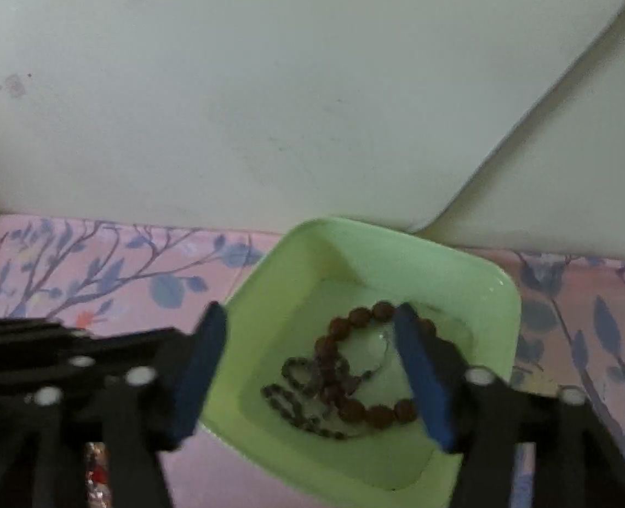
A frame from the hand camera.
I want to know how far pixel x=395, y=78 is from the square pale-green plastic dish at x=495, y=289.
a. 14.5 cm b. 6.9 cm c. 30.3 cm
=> a
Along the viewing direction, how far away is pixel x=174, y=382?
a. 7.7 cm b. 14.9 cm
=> a
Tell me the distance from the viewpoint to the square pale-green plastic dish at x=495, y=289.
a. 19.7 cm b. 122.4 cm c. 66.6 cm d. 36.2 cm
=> a
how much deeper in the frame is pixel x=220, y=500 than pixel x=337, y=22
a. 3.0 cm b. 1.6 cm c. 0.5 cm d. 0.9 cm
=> a
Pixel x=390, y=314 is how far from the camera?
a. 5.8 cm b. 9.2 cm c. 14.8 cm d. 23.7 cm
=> d
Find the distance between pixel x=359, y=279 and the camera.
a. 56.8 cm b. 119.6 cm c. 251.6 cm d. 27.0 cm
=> d
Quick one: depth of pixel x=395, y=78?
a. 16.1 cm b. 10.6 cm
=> a
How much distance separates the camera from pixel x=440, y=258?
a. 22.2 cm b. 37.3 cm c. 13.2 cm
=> a
